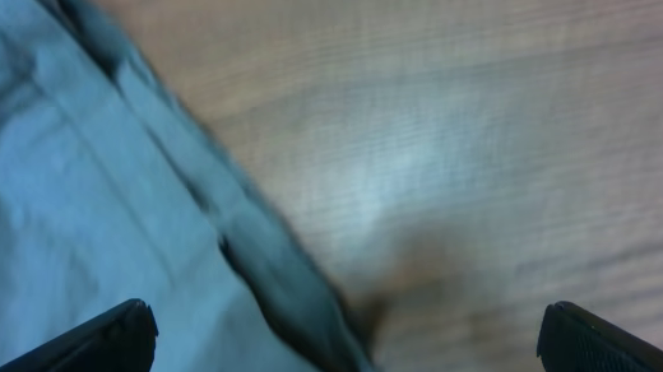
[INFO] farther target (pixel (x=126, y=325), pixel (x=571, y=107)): Pixel (x=571, y=107)
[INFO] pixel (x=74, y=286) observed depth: 216 mm
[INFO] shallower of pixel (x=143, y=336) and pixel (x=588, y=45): Pixel (x=143, y=336)
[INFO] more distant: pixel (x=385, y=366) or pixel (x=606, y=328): Pixel (x=385, y=366)
